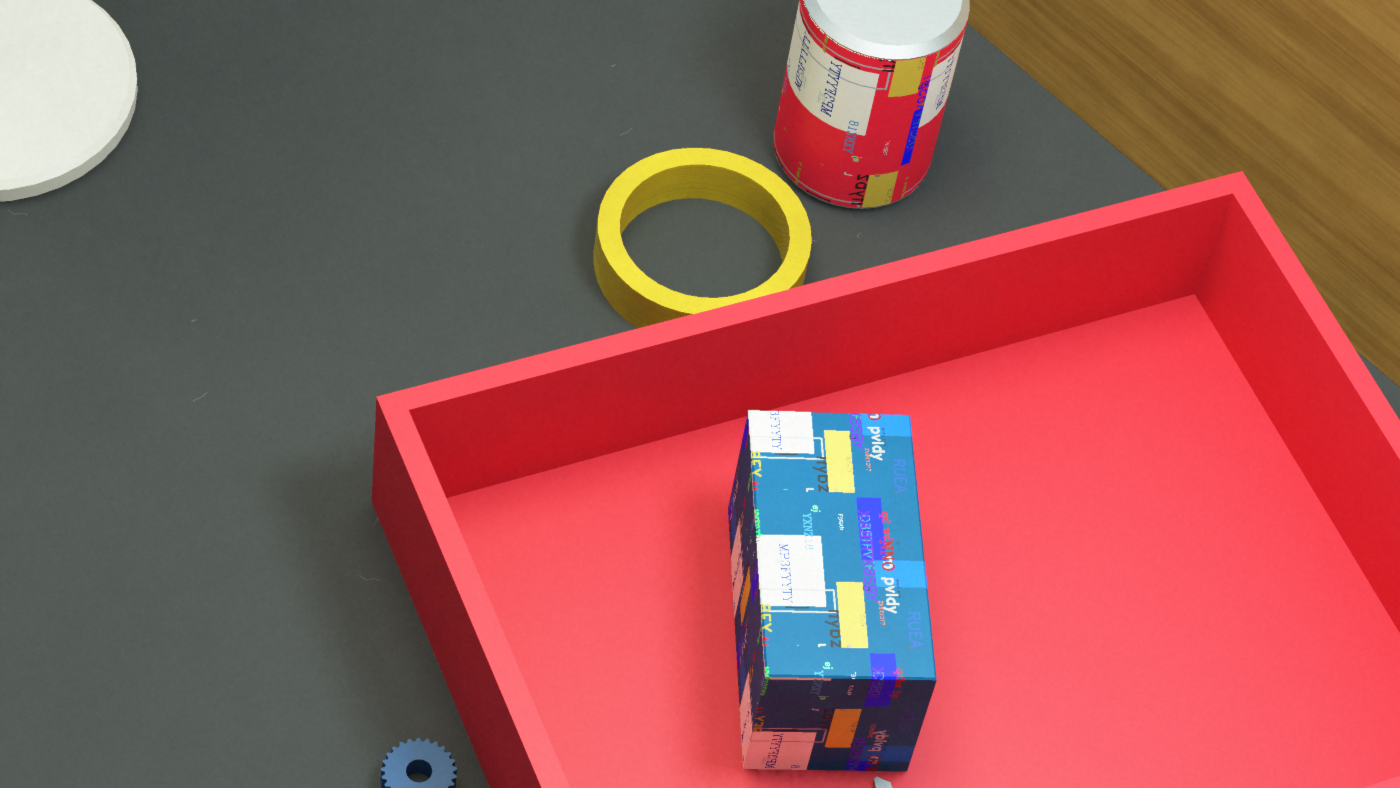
Measured end to end, the box is approximately fourteen centimetres.
The real-world distance between the can @ 866,96 and the box @ 829,592 is approximately twenty-six centimetres.
The range from the camera to the can is one hundred forty centimetres.
